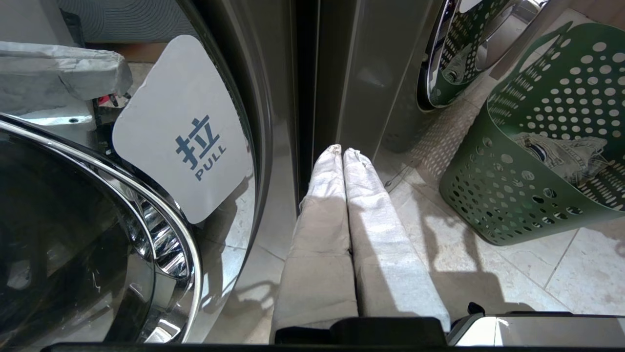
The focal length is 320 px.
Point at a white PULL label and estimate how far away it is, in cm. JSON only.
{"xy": [180, 132], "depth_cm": 13.8}
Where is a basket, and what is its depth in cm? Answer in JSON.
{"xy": [512, 195], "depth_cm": 55.7}
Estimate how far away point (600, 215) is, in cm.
47.1
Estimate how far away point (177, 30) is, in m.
0.114
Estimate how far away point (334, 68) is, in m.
0.265
